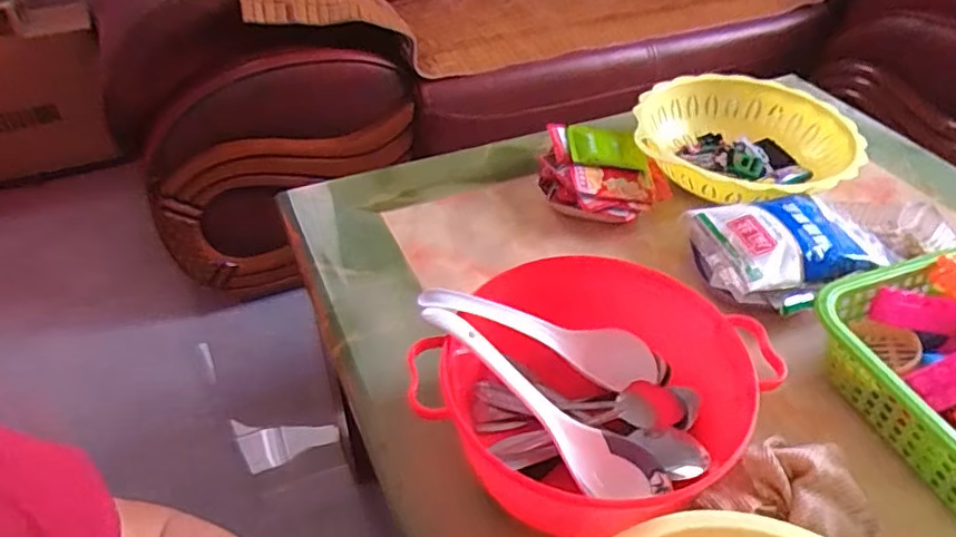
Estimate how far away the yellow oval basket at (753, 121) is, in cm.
76.4
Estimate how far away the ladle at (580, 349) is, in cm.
50.9
